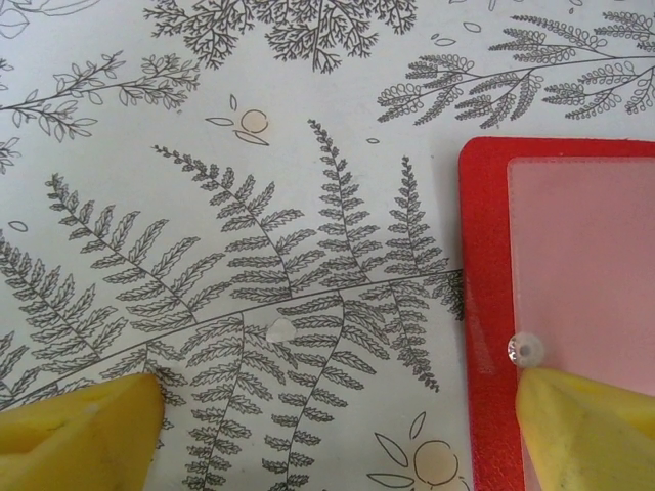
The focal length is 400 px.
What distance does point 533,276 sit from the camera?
0.330 feet

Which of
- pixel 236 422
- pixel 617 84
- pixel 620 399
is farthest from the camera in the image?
pixel 617 84

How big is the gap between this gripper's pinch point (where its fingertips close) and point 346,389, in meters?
0.005

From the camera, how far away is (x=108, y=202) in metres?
0.11

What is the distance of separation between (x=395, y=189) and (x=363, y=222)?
0.01 meters

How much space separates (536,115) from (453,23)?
0.04 meters

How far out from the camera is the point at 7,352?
0.320 feet

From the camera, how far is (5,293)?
10.0cm

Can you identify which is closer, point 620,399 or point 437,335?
point 620,399

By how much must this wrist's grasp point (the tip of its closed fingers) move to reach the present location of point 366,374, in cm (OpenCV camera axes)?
(0.7, -0.2, 0.5)

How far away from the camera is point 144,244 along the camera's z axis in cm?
10.4

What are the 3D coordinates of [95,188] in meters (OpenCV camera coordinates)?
(-0.063, -0.016, 0.107)

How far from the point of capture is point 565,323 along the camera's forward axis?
9.9 cm

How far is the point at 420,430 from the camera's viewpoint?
0.316 ft

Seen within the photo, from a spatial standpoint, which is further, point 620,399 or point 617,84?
point 617,84

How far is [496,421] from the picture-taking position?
0.09 meters

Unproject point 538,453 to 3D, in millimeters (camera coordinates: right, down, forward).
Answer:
(45, 45, 85)

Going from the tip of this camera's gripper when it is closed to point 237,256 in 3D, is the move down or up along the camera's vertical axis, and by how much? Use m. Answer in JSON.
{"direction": "up", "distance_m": 0.032}

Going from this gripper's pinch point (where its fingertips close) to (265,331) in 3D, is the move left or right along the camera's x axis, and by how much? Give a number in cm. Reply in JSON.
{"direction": "left", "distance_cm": 1.8}

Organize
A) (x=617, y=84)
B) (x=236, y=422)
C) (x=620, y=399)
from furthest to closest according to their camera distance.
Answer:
(x=617, y=84) → (x=236, y=422) → (x=620, y=399)

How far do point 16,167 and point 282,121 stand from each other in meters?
0.07

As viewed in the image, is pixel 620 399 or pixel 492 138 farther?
pixel 492 138

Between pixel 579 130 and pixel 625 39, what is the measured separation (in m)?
0.04

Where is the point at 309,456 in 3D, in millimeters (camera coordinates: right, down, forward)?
(-5, 50, 94)

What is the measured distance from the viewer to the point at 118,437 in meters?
0.08

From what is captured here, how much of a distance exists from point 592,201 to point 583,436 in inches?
2.41

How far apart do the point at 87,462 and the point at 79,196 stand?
6.9cm
